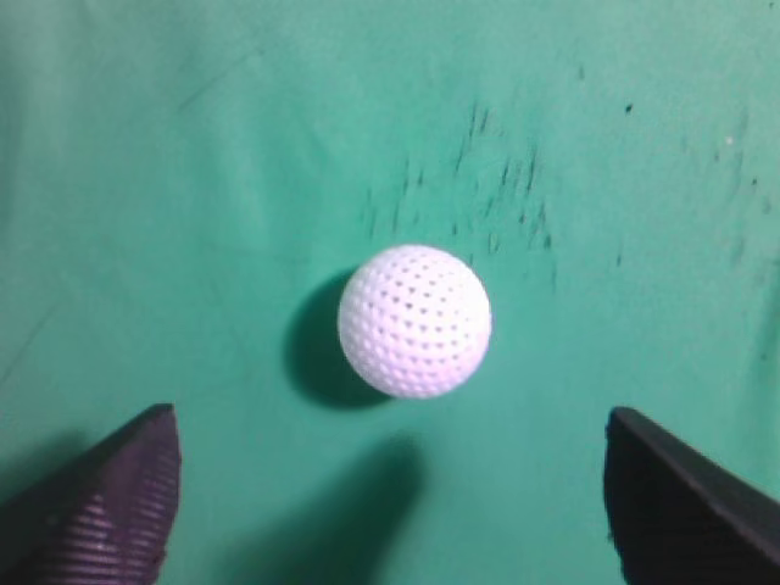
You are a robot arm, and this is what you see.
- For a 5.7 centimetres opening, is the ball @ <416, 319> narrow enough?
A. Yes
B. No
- A.
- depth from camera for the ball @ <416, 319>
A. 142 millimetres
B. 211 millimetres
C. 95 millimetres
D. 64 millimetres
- A.
